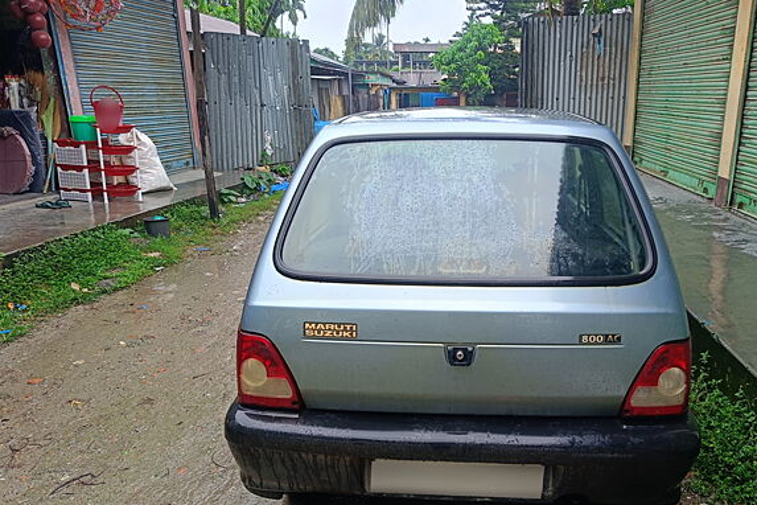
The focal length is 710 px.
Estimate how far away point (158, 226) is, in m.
8.26
